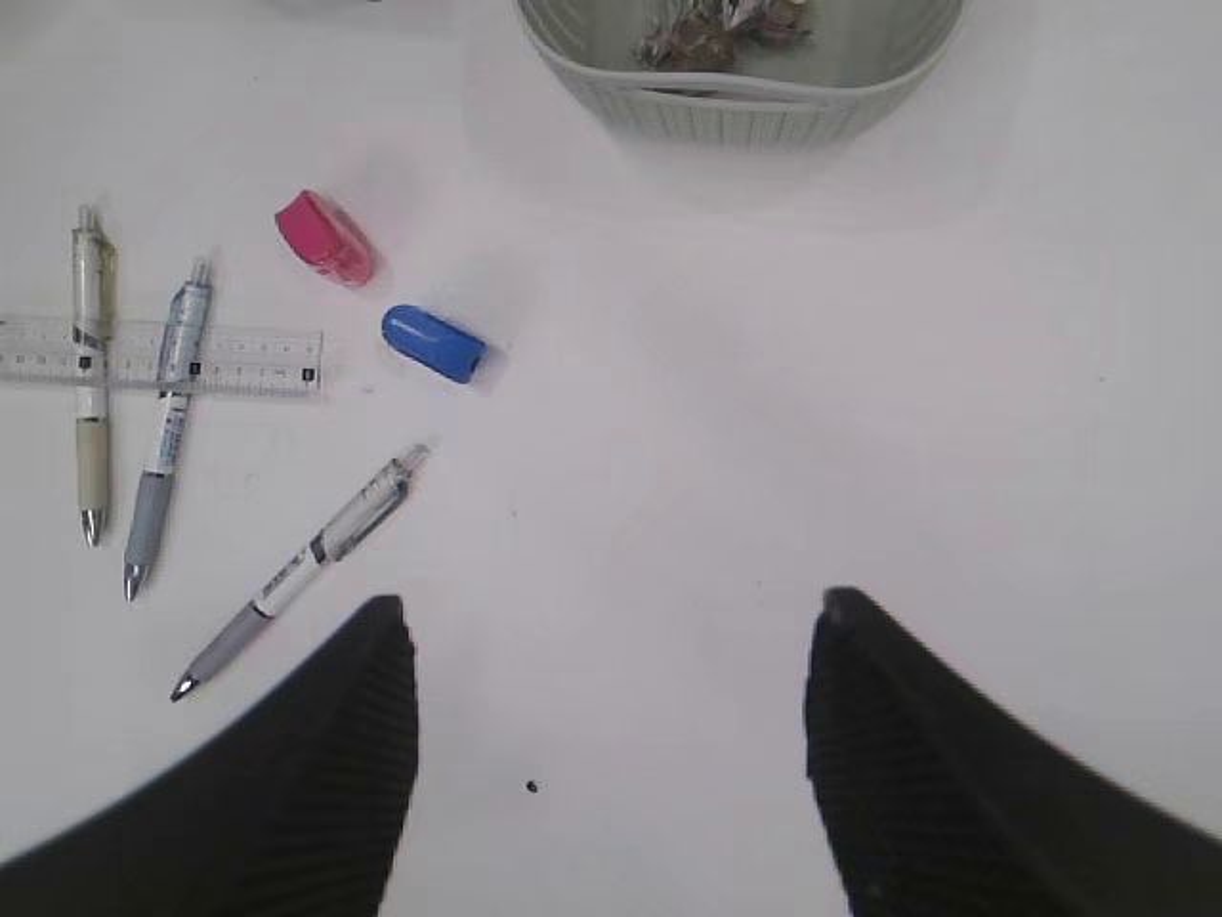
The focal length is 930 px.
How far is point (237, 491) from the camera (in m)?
0.41
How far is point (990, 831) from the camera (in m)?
0.07
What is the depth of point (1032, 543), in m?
0.37
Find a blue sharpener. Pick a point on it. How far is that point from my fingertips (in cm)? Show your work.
Where the fingertips would meet: pixel (606, 619), depth ≈ 12.1 cm
Blue sharpener: pixel (426, 339), depth ≈ 36.6 cm
Forward = object depth - fingertip depth = 36.6 - 12.1 = 24.5 cm
Right of the fingertips ≈ -7.2 cm
Down from the fingertips ≈ -5.8 cm
Straight-line distance = sqrt(forward^2 + right^2 + down^2) = sqrt(24.5^2 + (-7.2)^2 + (-5.8)^2) = 26.2 cm
